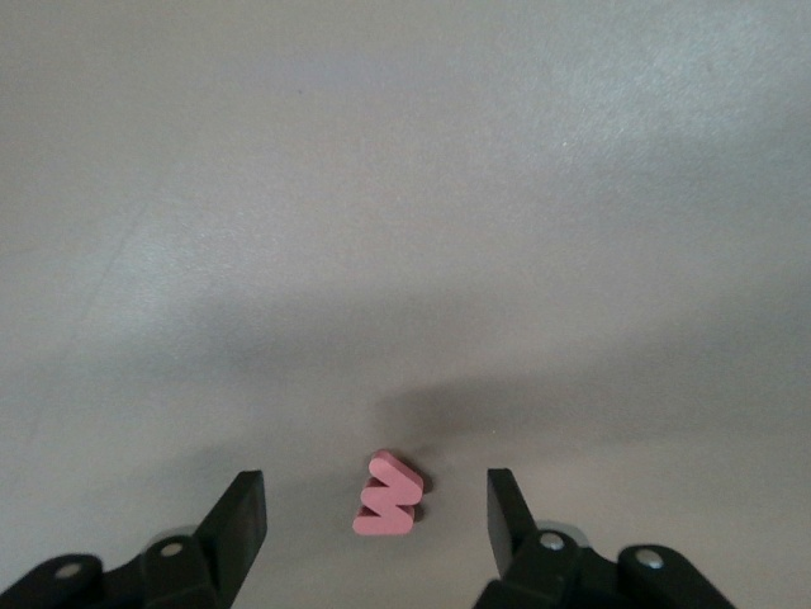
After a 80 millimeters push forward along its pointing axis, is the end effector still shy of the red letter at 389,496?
No.
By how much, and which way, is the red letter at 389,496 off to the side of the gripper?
Right: 3 millimeters.
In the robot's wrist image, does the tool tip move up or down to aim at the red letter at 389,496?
Down.
